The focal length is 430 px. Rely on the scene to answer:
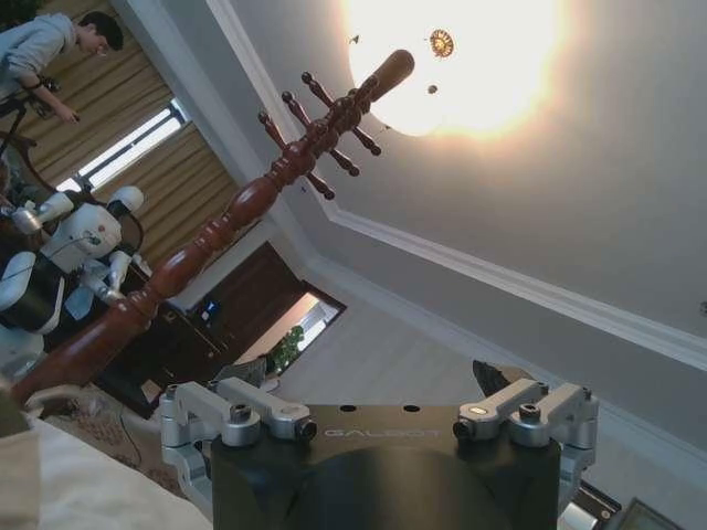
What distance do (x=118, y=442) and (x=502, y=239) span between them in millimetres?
2761

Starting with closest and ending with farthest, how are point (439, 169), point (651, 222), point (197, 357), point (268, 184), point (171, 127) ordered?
point (268, 184)
point (651, 222)
point (439, 169)
point (197, 357)
point (171, 127)

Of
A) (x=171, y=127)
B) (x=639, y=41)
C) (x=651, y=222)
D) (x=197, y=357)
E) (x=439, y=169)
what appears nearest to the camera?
(x=639, y=41)

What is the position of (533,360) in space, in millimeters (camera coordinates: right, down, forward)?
(1474, 746, 3446)

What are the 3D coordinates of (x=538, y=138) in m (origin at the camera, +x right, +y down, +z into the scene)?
(0.925, -0.631, 2.098)

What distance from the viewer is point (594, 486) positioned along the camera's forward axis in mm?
2860

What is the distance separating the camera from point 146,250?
4.797m

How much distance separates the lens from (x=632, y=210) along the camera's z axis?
201.2 centimetres

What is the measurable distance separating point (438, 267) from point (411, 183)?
746mm

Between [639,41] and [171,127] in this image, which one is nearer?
[639,41]

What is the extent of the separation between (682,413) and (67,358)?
3181 millimetres

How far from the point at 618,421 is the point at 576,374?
0.421 metres

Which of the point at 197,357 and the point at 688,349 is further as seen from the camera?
the point at 197,357

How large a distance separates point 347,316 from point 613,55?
3.612 m

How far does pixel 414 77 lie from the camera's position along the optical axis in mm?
1807

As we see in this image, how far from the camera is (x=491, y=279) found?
10.066 ft

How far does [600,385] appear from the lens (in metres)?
2.991

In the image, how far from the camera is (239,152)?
447.3cm

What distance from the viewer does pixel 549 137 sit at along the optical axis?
2048mm

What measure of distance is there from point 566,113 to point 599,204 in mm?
510

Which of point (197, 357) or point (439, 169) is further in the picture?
point (197, 357)

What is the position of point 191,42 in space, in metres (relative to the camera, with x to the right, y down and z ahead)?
(-1.380, -1.977, 3.755)

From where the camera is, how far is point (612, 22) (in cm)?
153.9
